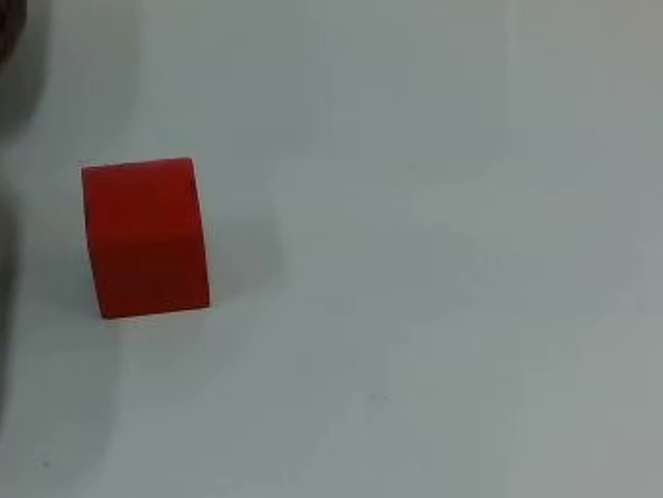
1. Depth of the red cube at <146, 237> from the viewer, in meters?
It's 0.492m away.
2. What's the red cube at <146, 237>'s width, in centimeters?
4.8cm, roughly.
